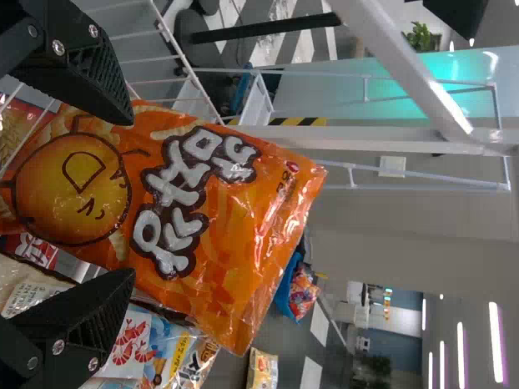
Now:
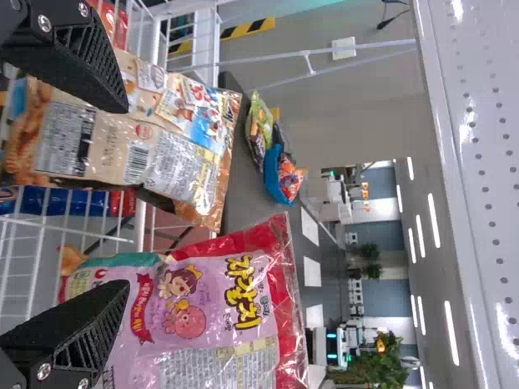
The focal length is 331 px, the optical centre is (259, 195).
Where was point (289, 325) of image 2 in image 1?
out of view
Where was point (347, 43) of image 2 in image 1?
[397, 162]
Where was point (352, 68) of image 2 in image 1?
[399, 191]
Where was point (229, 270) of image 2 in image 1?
out of view
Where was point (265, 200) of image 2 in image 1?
[268, 315]
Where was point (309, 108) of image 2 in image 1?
[341, 221]
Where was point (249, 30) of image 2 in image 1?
[299, 124]
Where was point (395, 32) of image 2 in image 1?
[451, 163]
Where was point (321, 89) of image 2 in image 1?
[359, 204]
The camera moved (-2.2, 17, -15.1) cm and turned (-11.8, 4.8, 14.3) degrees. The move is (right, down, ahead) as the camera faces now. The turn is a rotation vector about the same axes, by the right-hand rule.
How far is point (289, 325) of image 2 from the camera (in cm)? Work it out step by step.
Match in image 1: out of view, so can't triangulate
Depth by eye ≈ 29.6 cm
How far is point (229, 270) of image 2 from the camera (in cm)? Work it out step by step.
Match in image 1: out of view, so can't triangulate
Depth by eye ≈ 29.1 cm
